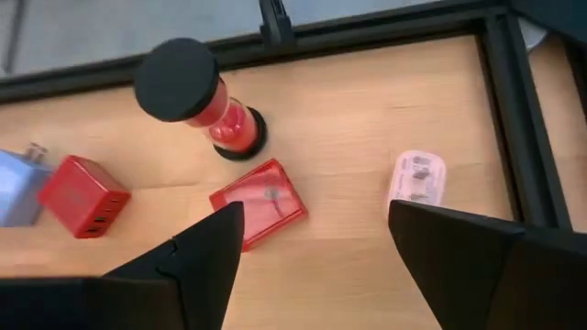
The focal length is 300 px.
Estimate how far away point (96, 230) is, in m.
0.243
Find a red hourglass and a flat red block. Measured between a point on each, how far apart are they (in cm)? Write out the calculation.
Red hourglass: at (199, 101), depth ≈ 14.5 cm
Flat red block: at (259, 203), depth ≈ 20.4 cm
Difference across the image ≈ 6.2 cm
Depth difference = 20.4 - 14.5 = 5.9 cm
Straight-line distance = √(difference across the image² + depth difference²) = √(6.2² + 5.9²) = 8.6 cm
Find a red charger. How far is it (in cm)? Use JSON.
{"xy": [84, 196], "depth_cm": 23.4}
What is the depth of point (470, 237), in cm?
6.8
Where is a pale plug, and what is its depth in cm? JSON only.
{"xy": [417, 180], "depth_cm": 17.4}
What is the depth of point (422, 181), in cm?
17.3
